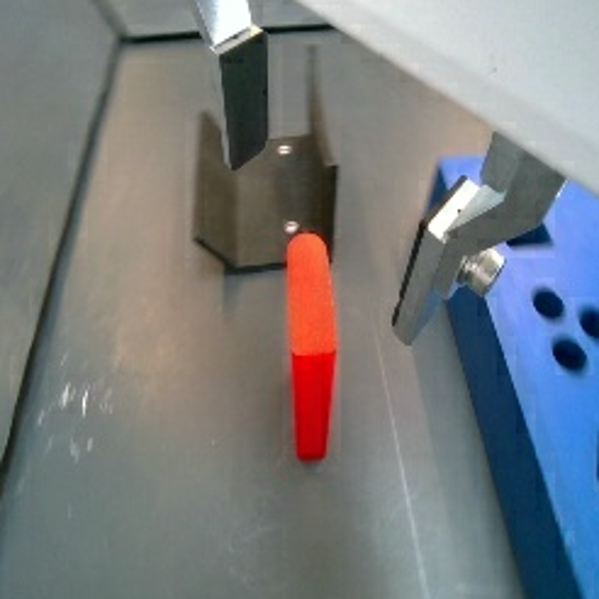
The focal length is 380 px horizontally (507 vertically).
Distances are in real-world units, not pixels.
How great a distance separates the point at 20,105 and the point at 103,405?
23.0 cm

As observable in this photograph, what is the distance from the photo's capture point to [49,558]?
21.6 cm

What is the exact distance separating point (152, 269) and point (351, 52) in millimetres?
309

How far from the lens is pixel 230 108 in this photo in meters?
0.14

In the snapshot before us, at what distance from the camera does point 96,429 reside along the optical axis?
25.1cm

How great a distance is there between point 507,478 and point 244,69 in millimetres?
213

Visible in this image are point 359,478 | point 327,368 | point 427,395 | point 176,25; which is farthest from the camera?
point 176,25

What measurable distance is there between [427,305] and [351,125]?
306 millimetres

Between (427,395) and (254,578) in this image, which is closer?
(254,578)

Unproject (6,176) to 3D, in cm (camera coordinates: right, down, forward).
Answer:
(-23.5, -7.4, 30.0)

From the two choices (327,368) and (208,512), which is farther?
(208,512)

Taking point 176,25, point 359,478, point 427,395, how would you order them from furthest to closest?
point 176,25 > point 427,395 > point 359,478

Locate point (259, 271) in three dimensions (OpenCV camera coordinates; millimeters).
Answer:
(-32, -17, 308)

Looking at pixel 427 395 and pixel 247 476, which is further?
pixel 427 395

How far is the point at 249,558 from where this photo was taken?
0.709ft

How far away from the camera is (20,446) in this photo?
0.24 m

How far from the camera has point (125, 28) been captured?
463 mm

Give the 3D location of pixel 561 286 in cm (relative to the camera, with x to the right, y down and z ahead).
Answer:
(16.3, -0.6, 23.7)

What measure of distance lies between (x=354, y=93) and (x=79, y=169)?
286 mm

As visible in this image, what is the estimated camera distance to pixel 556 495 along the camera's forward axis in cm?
18.3

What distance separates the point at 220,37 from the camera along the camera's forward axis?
0.426 ft

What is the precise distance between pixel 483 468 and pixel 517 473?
0.102 feet

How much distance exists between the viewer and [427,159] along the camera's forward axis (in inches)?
14.49
